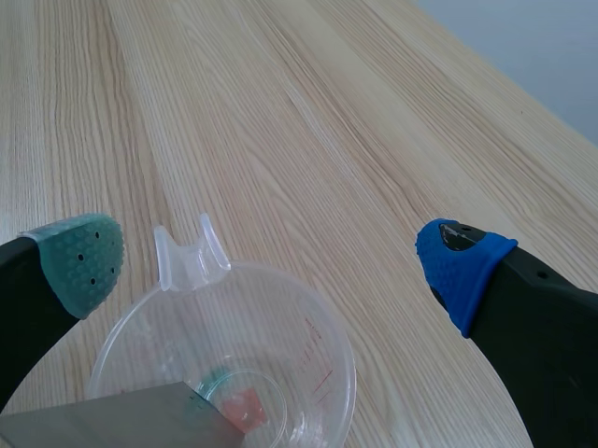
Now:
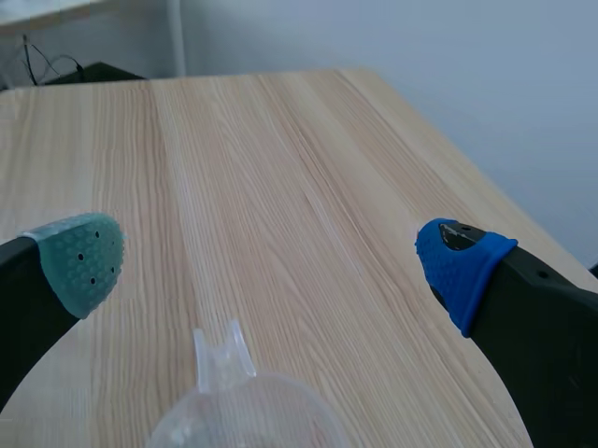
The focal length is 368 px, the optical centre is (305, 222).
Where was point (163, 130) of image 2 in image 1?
[120, 36]
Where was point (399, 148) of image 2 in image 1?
[392, 42]
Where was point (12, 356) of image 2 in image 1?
on the gripper
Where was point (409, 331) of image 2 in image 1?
[412, 228]
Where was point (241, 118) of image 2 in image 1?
[210, 19]
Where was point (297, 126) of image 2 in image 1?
[275, 24]
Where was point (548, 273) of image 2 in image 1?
on the gripper
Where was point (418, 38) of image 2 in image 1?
out of view
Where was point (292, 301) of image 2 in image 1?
[279, 205]
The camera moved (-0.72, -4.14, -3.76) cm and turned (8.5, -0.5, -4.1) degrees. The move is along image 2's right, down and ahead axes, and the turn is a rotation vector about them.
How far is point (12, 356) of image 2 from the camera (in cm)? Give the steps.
In image 1: it moves with the camera, so can't triangulate
Depth by eye ≈ 7.7 cm
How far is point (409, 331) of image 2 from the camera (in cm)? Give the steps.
In image 1: (412, 228)
Lens distortion: small
Corrected for the turn = (412, 228) rotated by (-8.5, 0.5, 4.1) degrees = (414, 291)
Shift in y = 291 - 331 = -40 px
Pixels from centre = 291 - 222 = 69 px
Depth = (focal length × move down - pixels from centre × move ahead) / shift = (368 × (-4.14) - 69 × (-3.76)) / (-40) = (-1523.52 - (-259.44)) / (-40) = -1264.08 / (-40) = 31.6 cm
